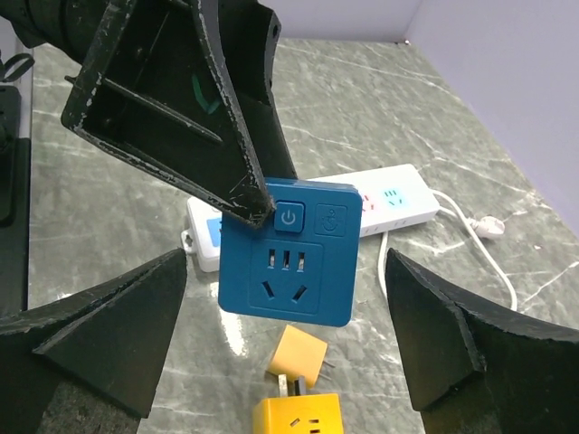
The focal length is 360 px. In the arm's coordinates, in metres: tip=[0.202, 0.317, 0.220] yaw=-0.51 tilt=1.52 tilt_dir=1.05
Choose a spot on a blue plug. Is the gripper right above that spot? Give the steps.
Blue plug: at (288, 270)
Going straight down, the gripper lands at: (283, 260)
Offset right in the image ≈ 0.003 m
Offset up in the image ≈ -0.003 m
Image right, in the arm's axes = (cos(yaw), sin(yaw)) = (cos(-0.51), sin(-0.51)) = (0.873, -0.488)
Image up, in the arm's axes = (-sin(yaw), cos(yaw)) = (0.488, 0.873)
Move = offset right * image right + offset up * image up = 0.003 * (0.873, -0.488) + (-0.003) * (0.488, 0.873) = (0.001, -0.004) m
Target = tip + move = (0.202, 0.317) + (0.001, -0.004) = (0.203, 0.313) m
Length of the move = sqrt(0.001^2 + (-0.004)^2) = 0.004 m
Lined up (within 0.02 m)? 0.004 < 0.02, so yes
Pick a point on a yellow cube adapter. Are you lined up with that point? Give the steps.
Yellow cube adapter: at (300, 353)
Going straight down, the gripper lands at: (283, 260)
Offset right in the image ≈ 0.052 m
Offset up in the image ≈ 0.016 m, after correcting for the viewing angle (in raw pixels, the point is below the landing spot)
Image right, in the arm's axes = (cos(yaw), sin(yaw)) = (cos(-0.51), sin(-0.51)) = (0.873, -0.488)
Image up, in the arm's axes = (-sin(yaw), cos(yaw)) = (0.488, 0.873)
Move = offset right * image right + offset up * image up = 0.052 * (0.873, -0.488) + 0.016 * (0.488, 0.873) = (0.053, -0.011) m
Target = tip + move = (0.202, 0.317) + (0.053, -0.011) = (0.255, 0.306) m
Length of the move = sqrt(0.053^2 + (-0.011)^2) = 0.054 m
Lined up (within 0.02 m)? 0.054 >= 0.02, so no
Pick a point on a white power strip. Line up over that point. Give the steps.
White power strip: at (399, 199)
Going straight down, the gripper lands at: (283, 260)
Offset right in the image ≈ 0.174 m
Offset up in the image ≈ 0.205 m
Image right, in the arm's axes = (cos(yaw), sin(yaw)) = (cos(-0.51), sin(-0.51)) = (0.873, -0.488)
Image up, in the arm's axes = (-sin(yaw), cos(yaw)) = (0.488, 0.873)
Move = offset right * image right + offset up * image up = 0.174 * (0.873, -0.488) + 0.205 * (0.488, 0.873) = (0.252, 0.094) m
Target = tip + move = (0.202, 0.317) + (0.252, 0.094) = (0.454, 0.411) m
Length of the move = sqrt(0.252^2 + 0.094^2) = 0.269 m
Lined up to begin with (within 0.02 m)? 0.269 >= 0.02, so no
